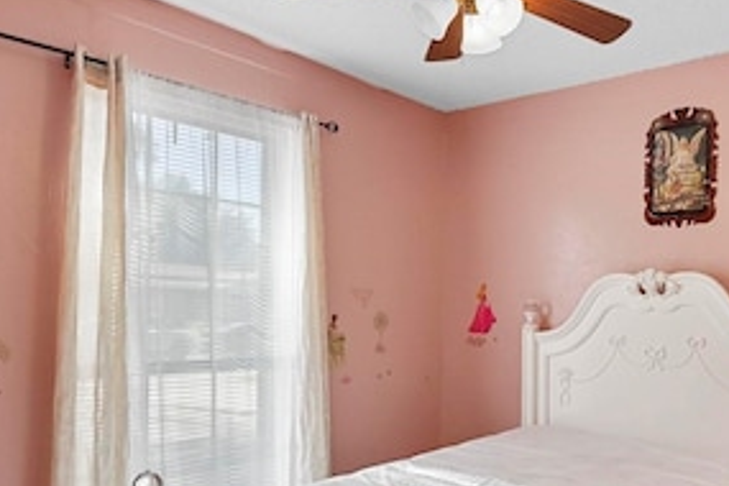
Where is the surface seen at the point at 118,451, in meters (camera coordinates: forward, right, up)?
(2.70, -0.87, -0.79)

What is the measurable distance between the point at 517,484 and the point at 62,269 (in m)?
1.81

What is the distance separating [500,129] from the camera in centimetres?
406

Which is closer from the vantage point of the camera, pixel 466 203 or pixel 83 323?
pixel 83 323

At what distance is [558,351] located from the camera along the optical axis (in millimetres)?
3424

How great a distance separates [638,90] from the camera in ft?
11.1

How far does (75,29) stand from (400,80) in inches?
62.5

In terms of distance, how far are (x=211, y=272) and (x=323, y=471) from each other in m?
1.08

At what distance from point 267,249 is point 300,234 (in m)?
0.17

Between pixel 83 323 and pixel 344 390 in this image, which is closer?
pixel 83 323

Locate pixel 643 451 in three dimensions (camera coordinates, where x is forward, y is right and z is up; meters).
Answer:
(2.67, 1.22, -0.91)

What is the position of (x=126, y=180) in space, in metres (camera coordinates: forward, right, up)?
(2.87, -0.86, 0.22)

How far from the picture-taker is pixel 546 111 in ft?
12.5

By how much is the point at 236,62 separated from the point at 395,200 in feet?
3.74

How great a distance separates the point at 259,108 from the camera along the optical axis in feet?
11.1

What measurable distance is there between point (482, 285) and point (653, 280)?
119 cm

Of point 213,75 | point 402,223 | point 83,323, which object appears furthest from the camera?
point 402,223

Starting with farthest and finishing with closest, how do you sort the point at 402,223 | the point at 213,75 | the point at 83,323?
1. the point at 402,223
2. the point at 213,75
3. the point at 83,323

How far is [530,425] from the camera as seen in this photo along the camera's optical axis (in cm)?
343

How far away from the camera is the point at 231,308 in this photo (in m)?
3.22

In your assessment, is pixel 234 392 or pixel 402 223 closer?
pixel 234 392

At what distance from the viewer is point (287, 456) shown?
10.8 ft

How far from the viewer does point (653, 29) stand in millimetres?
2861
